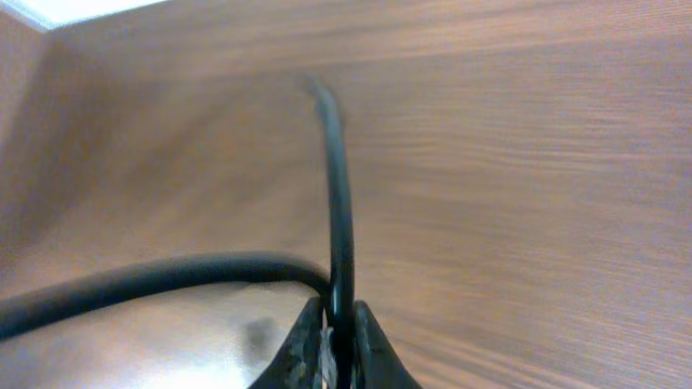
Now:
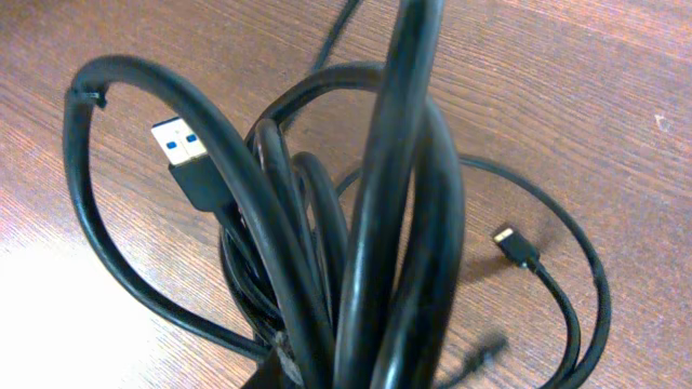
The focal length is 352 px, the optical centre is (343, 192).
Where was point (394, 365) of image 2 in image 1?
moved
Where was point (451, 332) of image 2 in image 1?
[457, 354]
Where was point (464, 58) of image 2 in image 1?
[403, 119]
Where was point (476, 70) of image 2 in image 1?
[415, 125]
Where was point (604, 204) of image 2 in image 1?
[556, 200]
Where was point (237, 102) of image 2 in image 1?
[248, 214]
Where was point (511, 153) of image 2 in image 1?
[463, 183]
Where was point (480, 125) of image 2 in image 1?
[431, 169]
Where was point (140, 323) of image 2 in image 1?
out of view
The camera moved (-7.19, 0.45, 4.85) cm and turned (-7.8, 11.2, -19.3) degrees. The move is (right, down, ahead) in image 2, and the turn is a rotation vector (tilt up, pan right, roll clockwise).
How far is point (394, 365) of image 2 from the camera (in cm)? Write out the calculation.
Same point in image 1: it moved, so can't triangulate
Depth by eye ≈ 5.3 cm
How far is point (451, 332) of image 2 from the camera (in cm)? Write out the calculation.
Same point in image 1: (457, 354)
Lens distortion: small
Without the rotation = (457, 354) rotated by (7.8, -11.2, 19.3) degrees = (335, 311)
Disparity in x = 335 - 451 = -116 px
Pixels from centre = 335 - 343 = -8 px
Depth = (focal length * move right - pixels from centre * move ahead) / disparity = (352 * (-7.19) - (-8) * 4.85) / (-116) = (-2530.88 - (-38.8)) / (-116) = -2492.08 / (-116) = 21.5 cm
